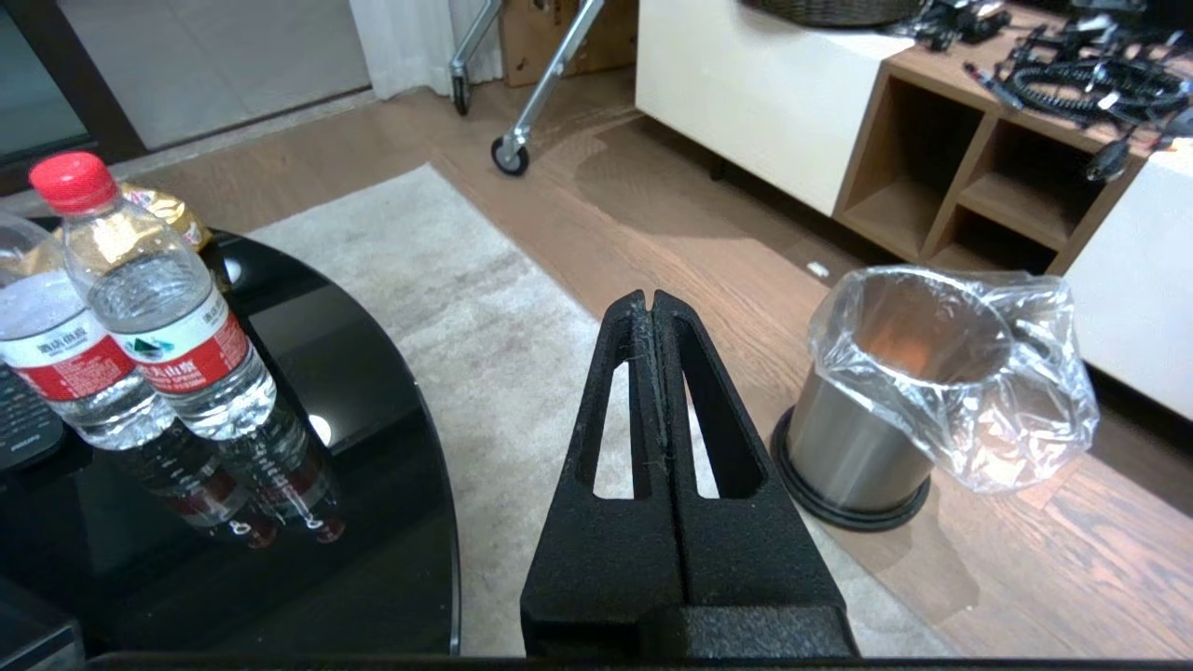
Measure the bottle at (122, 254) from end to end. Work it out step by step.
True size ≈ 19.8 cm
Endpoints: (50, 157), (253, 428)
Size in pixels = √((253 - 50)² + (428 - 157)²) = 339 px
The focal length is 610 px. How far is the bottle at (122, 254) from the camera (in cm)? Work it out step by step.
Depth = focal length · true size / size in pixels = 610 · 19.8 / 339 = 35.6 cm
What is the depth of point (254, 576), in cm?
36.4
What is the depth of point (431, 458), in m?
0.421
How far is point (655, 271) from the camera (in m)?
1.286
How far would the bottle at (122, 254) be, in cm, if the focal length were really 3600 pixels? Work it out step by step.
Depth = focal length · true size / size in pixels = 3600 · 19.8 / 339 = 210.3 cm
